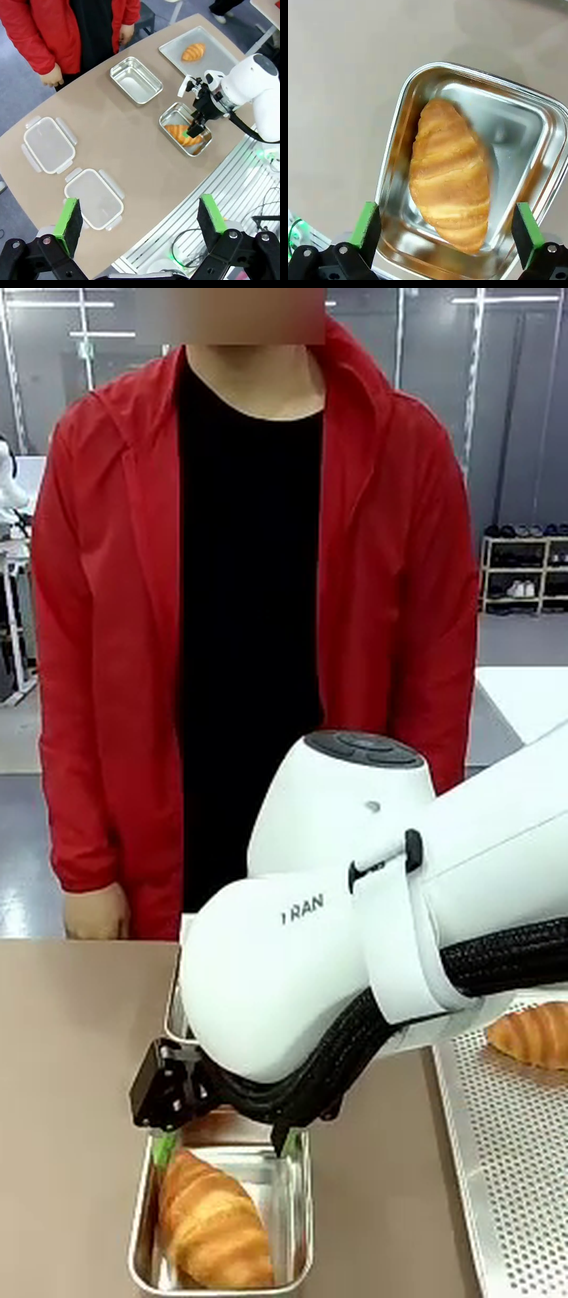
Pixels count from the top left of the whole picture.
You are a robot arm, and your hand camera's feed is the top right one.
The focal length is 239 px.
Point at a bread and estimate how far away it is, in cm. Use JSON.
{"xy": [450, 172], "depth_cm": 18.0}
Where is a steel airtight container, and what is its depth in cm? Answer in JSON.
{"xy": [556, 126], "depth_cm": 18.6}
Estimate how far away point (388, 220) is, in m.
0.216
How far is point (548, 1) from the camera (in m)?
0.172
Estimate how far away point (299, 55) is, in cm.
23.7
